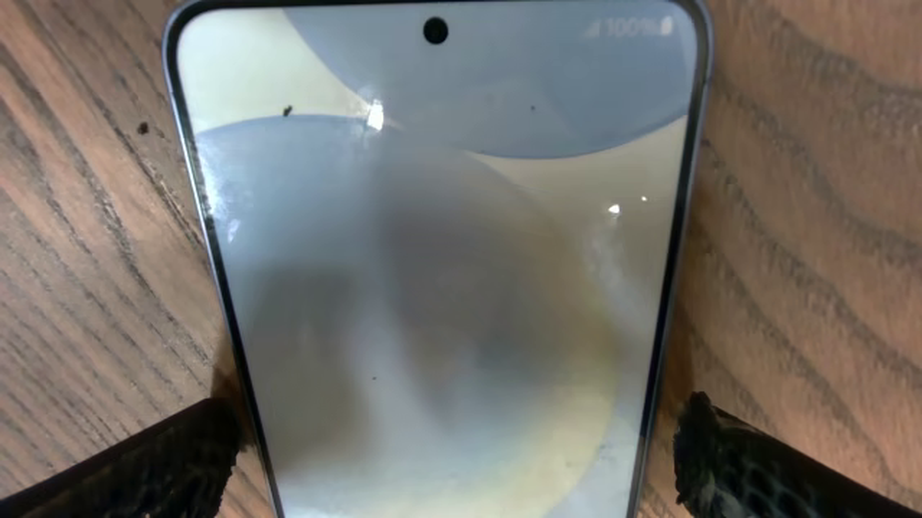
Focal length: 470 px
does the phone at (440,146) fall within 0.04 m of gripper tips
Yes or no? No.
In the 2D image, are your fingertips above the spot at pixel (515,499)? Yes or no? Yes.
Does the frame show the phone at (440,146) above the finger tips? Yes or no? Yes.
